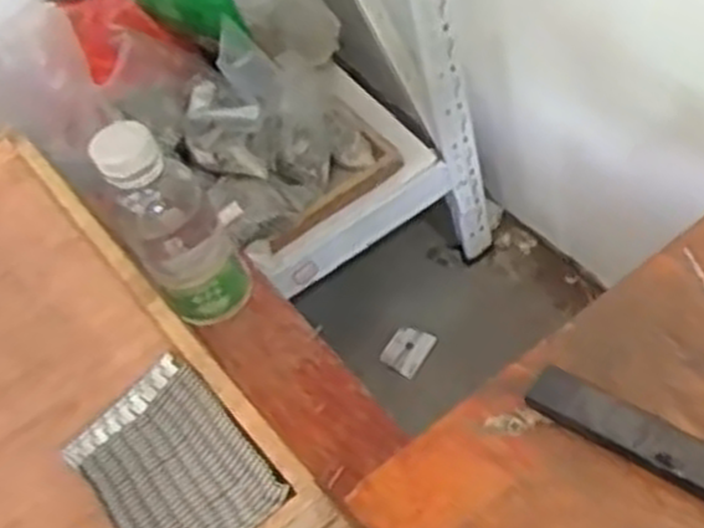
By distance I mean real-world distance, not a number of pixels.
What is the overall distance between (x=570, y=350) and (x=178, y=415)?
0.767 feet

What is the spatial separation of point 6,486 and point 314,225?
656 millimetres

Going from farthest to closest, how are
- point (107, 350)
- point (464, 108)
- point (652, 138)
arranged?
point (464, 108) → point (652, 138) → point (107, 350)

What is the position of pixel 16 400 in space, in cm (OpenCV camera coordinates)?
(-19.3, 8.2, 57.5)

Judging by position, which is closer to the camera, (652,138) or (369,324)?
(652,138)

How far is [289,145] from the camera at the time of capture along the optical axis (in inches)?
47.13

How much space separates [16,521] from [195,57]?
837mm

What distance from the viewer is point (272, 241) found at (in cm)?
113.4

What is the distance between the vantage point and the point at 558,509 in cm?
35.5

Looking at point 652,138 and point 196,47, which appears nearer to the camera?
point 652,138

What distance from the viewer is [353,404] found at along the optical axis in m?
0.674

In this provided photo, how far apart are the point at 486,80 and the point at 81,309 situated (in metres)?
0.697

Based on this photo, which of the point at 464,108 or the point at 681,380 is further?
the point at 464,108

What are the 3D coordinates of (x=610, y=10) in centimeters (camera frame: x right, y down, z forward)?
(27.5, -27.1, 95.0)

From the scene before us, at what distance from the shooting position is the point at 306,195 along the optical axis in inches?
46.82

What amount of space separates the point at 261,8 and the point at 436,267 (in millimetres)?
436

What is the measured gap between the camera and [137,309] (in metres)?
0.596

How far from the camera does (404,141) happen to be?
1.213 metres

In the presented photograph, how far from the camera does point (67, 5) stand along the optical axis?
50.08 inches

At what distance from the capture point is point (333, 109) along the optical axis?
3.996 ft

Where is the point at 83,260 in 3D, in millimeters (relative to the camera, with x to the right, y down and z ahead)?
(-171, -1, 640)

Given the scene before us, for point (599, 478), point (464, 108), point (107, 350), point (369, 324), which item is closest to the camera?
point (599, 478)

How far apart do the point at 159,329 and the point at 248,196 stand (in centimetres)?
61.7
